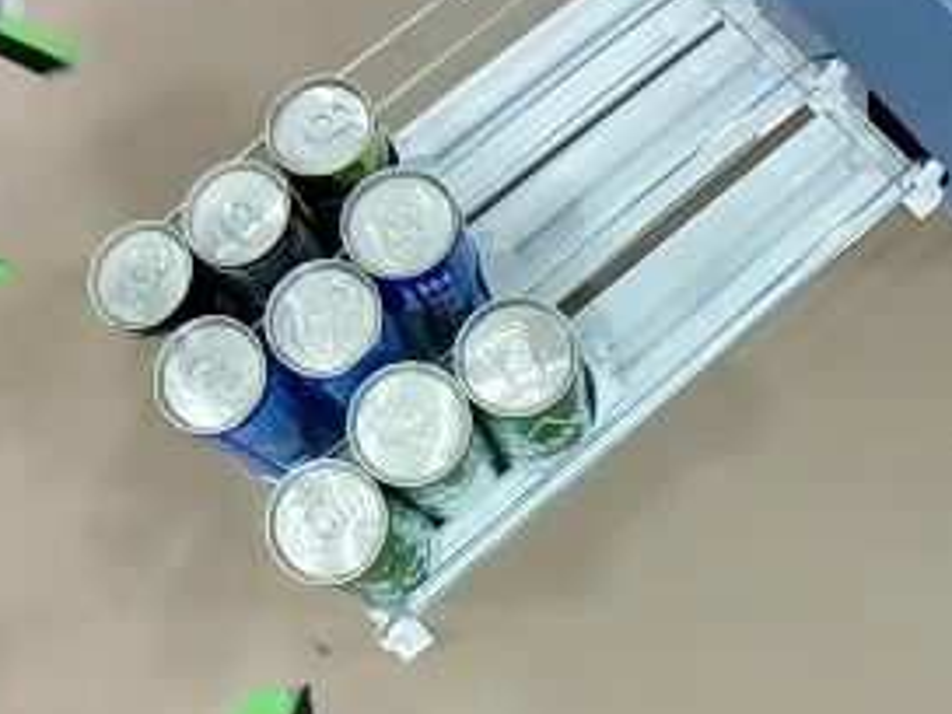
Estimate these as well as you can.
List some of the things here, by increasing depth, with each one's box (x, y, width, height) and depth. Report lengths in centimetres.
green soda can: [262, 458, 172, 151]; 50.0 cm
green soda can: [346, 364, 154, 158]; 51.0 cm
blue soda can: [154, 315, 186, 165]; 51.4 cm
green soda can: [455, 298, 140, 168]; 51.5 cm
blue soda can: [262, 259, 140, 151]; 52.1 cm
blue soda can: [340, 168, 150, 186]; 53.1 cm
black soda can: [88, 220, 154, 120]; 54.4 cm
green soda can: [266, 77, 133, 147]; 56.0 cm

